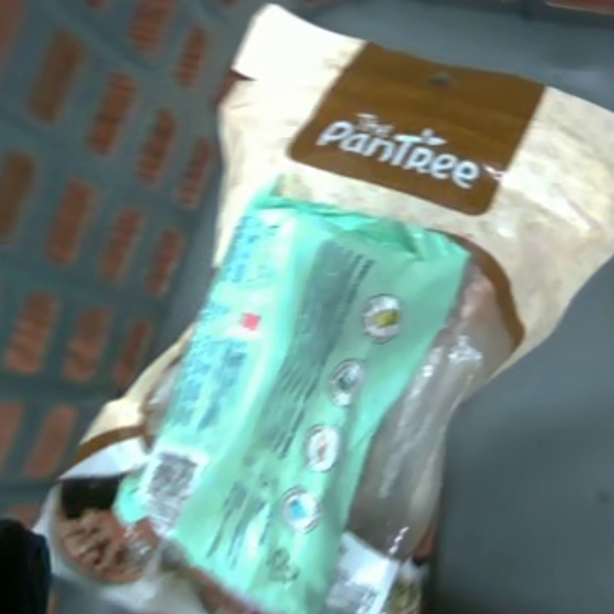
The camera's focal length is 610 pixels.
Putting the mint-green packet located at (292, 424) into the spot the brown PanTree pouch located at (454, 140) currently occupies means moving it which way in the image, left or right?
a. right
b. left
a.
If the picture were gradually cropped from its right side, which of the brown PanTree pouch located at (454, 140) or the mint-green packet located at (292, 424) would survive longer?
a. the mint-green packet
b. the brown PanTree pouch
a.
